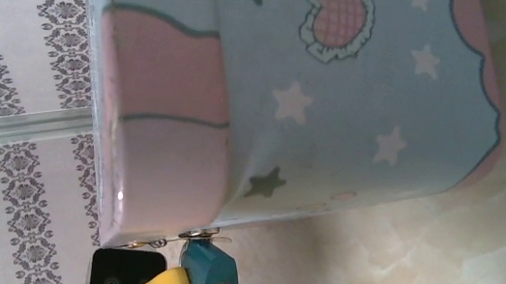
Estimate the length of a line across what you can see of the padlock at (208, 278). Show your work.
Real span ≈ 1.5 cm
Opposite edges: (190, 283), (236, 271)
Span in pixels = √((236 − 190)² + (283 − 271)²) = 48 px
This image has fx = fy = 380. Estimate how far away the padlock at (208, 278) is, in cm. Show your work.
Distance from the camera = focal length × real span / span in pixels = 380 × 1.5 / 48 = 11.9 cm
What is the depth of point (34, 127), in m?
0.725
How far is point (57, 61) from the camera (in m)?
0.609
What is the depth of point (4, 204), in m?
0.684
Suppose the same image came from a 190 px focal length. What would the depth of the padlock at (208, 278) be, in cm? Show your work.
Distance from the camera = focal length × real span / span in pixels = 190 × 1.5 / 48 = 5.9 cm
